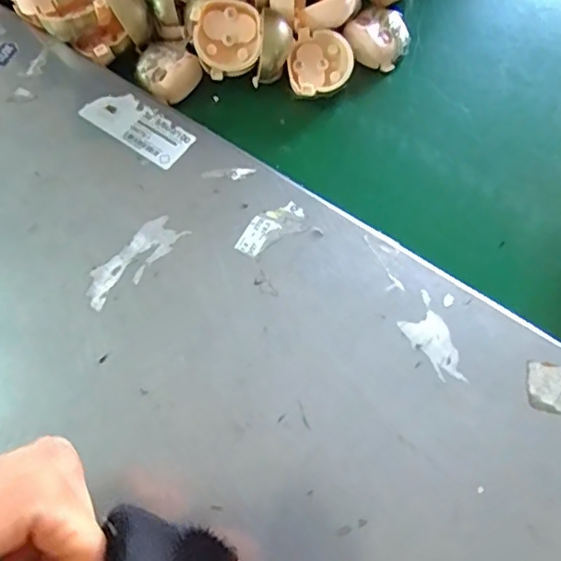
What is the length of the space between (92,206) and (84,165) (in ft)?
0.108

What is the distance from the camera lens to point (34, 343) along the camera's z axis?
31.9 cm

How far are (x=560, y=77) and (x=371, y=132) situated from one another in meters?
0.149

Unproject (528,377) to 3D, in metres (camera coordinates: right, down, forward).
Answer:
(0.136, 0.053, 0.306)

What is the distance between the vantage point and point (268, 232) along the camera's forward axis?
1.129 feet

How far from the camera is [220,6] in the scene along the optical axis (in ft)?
1.281

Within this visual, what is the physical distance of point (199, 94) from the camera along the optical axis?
416mm

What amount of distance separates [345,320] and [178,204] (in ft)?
0.420

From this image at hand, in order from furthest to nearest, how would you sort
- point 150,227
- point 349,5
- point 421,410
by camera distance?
point 349,5, point 150,227, point 421,410

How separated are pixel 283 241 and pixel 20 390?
0.565 ft

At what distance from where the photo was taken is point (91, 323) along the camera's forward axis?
1.063 feet

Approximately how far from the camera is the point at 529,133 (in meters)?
0.396

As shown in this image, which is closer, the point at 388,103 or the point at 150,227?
the point at 150,227

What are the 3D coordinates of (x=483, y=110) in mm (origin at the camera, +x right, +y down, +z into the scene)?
(147, -123, 404)

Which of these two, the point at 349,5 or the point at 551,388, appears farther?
the point at 349,5

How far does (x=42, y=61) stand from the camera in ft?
1.304

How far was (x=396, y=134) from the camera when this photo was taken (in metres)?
0.399

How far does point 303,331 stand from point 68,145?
0.661 feet

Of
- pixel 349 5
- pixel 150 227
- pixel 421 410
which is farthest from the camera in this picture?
pixel 349 5

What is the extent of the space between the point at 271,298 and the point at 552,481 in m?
0.177

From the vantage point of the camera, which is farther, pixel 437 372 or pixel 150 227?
pixel 150 227

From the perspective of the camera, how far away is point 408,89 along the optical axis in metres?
0.414

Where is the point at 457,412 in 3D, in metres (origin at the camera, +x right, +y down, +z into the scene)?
(0.095, 0.071, 0.300)
